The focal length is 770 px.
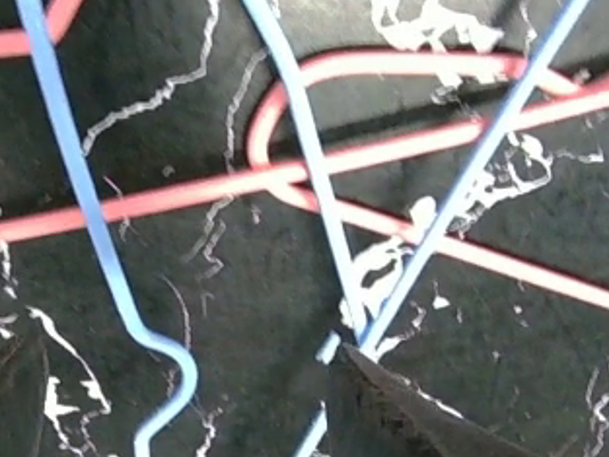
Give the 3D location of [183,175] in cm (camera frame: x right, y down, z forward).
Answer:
(-2.7, -1.2, 16.8)

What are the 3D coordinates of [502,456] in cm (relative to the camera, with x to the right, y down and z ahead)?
(2.3, 2.7, 9.2)

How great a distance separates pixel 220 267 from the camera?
186mm

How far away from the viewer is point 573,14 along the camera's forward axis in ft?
0.523

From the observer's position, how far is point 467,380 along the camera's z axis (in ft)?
0.778

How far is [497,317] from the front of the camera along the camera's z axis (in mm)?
223

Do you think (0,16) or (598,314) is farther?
(598,314)

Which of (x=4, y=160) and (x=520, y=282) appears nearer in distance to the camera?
(x=4, y=160)

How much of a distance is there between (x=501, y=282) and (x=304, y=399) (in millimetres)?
64

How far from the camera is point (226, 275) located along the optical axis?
18.8cm

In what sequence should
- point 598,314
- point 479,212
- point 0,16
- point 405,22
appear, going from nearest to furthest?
point 0,16 < point 405,22 < point 479,212 < point 598,314

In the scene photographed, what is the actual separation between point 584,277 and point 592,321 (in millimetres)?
20

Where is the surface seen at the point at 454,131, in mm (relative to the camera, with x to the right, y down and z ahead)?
(32, -21, 175)

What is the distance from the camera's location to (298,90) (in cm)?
16.0

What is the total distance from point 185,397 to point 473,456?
0.346 ft

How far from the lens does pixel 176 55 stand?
5.95 inches

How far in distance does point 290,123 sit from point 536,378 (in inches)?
4.99

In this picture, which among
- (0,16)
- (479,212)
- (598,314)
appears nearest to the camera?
(0,16)

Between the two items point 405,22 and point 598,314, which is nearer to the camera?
point 405,22

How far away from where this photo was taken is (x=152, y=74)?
0.498 feet

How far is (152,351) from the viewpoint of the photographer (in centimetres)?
19.7

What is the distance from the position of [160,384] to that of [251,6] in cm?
10.6
